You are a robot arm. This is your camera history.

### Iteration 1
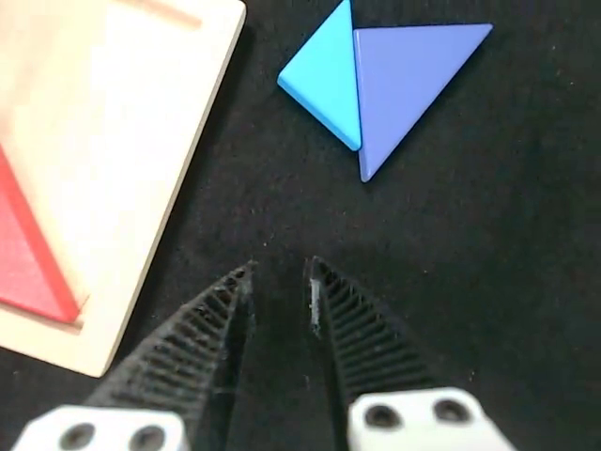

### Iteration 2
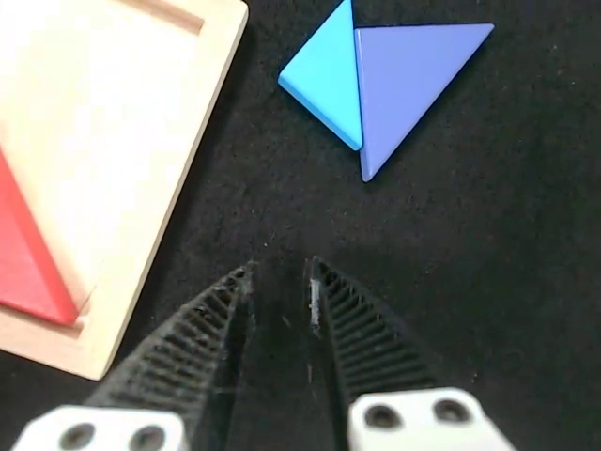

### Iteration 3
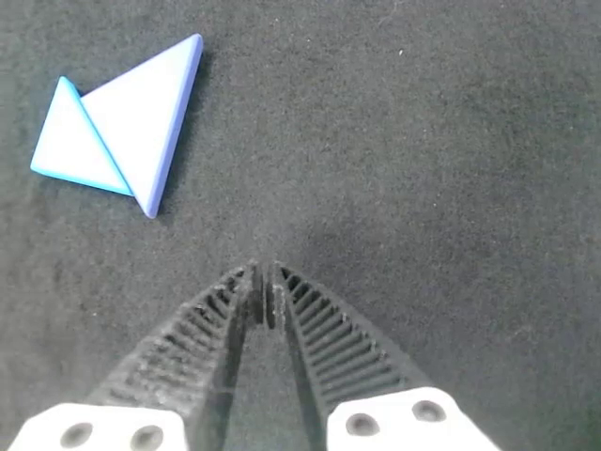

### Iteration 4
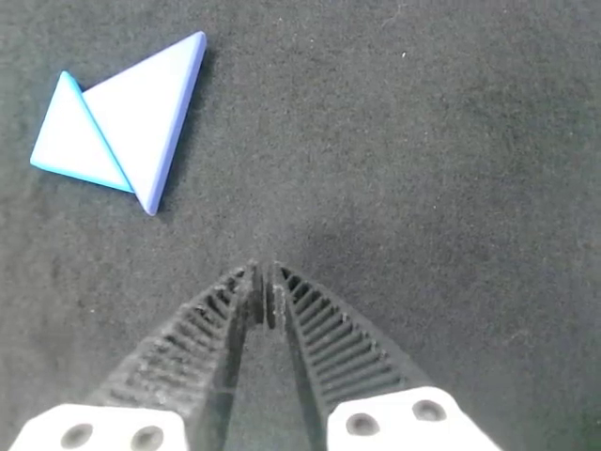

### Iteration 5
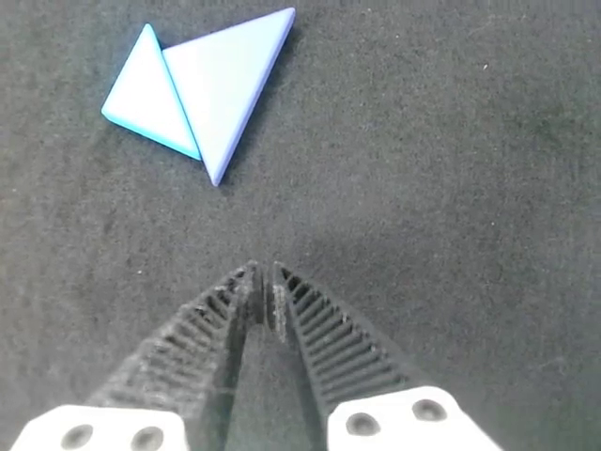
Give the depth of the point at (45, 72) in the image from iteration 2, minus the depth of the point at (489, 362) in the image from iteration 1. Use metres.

-0.020m

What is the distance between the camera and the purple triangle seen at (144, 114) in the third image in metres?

0.149m

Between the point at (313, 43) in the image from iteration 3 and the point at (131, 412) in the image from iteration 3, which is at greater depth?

the point at (313, 43) in the image from iteration 3

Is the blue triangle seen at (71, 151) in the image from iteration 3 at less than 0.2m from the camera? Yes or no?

yes

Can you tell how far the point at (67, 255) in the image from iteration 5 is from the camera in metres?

0.143m

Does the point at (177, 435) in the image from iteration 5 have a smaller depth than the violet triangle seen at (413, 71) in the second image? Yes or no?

yes

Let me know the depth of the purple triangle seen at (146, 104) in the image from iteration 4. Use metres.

0.149m

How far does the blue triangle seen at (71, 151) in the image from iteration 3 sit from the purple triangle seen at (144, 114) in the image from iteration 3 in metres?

0.028m

